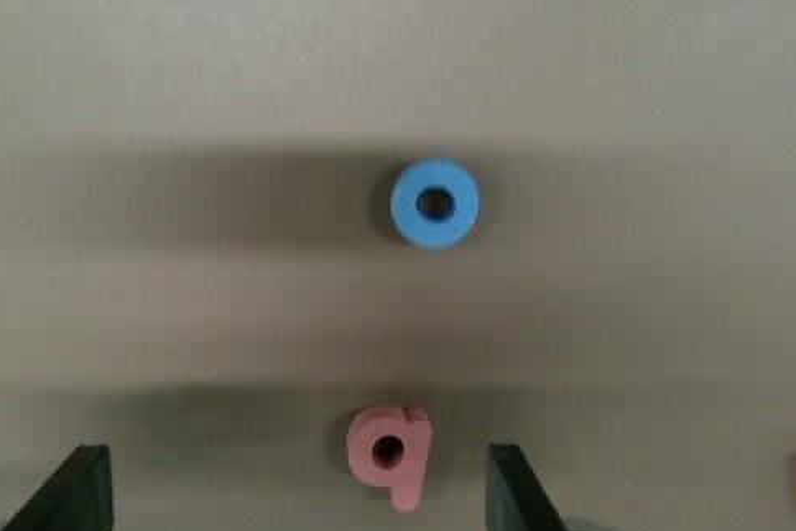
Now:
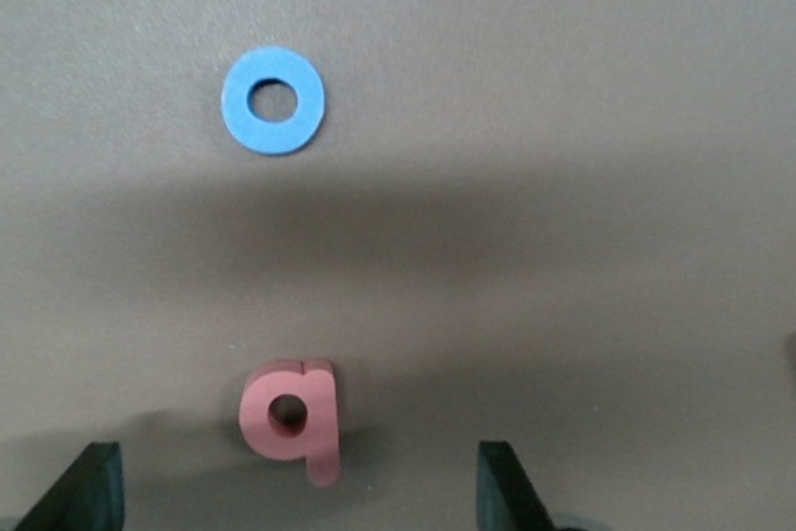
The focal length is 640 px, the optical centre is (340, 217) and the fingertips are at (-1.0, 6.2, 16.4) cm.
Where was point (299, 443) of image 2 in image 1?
[392, 475]
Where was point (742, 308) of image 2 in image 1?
[761, 426]
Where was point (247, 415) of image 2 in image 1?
[355, 446]
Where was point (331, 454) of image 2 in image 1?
[415, 488]
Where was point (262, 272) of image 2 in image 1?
[391, 335]
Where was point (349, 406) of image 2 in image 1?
[434, 451]
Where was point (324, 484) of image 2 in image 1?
[404, 510]
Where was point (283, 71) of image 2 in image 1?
[451, 184]
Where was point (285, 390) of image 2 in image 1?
[391, 432]
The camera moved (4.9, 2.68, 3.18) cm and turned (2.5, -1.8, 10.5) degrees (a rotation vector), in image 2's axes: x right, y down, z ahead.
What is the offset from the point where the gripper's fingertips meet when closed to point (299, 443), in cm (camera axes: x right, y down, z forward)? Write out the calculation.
Match in image 1: (392, 475)
Lens distortion: small
Without the rotation = (392, 475) rotated by (-2.5, 1.8, -10.5) degrees = (463, 493)
Shift in x = 463 - 299 = 164 px
Pixels from centre = 463 - 340 = 123 px
Depth = (focal length * move right - pixels from centre * move ahead) / shift = (640 * 4.9 - 123 * 3.18) / 164 = (3136 - 391.14) / 164 = 2744.86 / 164 = 16.7 cm
Right of the camera = (x - centre x) * depth / focal length = (299 - 340) * 16.7 / 640 = -1.1 cm
Down from the camera = (y - centre y) * depth / focal length = (443 - 217) * 16.7 / 640 = 5.9 cm
From the fingertips = (right, down, depth) - fingertips = (-1.1, 5.9, 16.7) - (-1.0, 6.2, 16.4) = (-0.1, -0.3, 0.3) cm
Between the fingers? yes
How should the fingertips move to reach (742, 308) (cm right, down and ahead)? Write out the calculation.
Match in image 1: (761, 426)
Lens distortion: small
Without the rotation = (761, 426) rotated by (-2.5, 1.8, -10.5) degrees = (831, 377)
Shift in x = 831 - 742 = 89 px
Pixels from centre = 831 - 340 = 491 px
Depth = (focal length * move right - pixels from centre * move ahead) / shift = (640 * 4.9 - 491 * 3.18) / 89 = (3136 - 1561.38) / 89 = 1574.62 / 89 = 17.7 cm
Right of the camera = (x - centre x) * depth / focal length = (742 - 340) * 17.7 / 640 = 11.1 cm
Down from the camera = (y - centre y) * depth / focal length = (308 - 217) * 17.7 / 640 = 2.5 cm
From the fingertips = (right, down, depth) - fingertips = (11.1, 2.5, 17.7) - (-1.0, 6.2, 16.4) = (12.1, -3.7, 1.3) cm
Between the fingers? no
